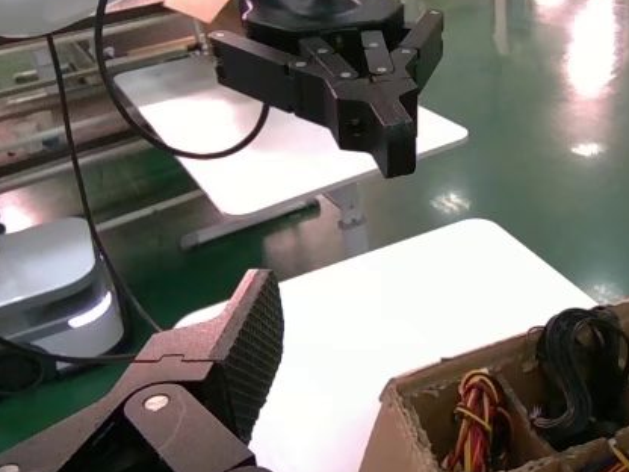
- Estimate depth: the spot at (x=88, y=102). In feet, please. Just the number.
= 8.2
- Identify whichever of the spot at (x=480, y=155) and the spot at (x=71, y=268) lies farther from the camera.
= spot at (x=480, y=155)
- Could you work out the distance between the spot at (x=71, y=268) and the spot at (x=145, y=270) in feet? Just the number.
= 1.6
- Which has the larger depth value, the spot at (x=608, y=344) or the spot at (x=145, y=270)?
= spot at (x=145, y=270)
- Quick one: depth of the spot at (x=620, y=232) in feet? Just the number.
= 6.8
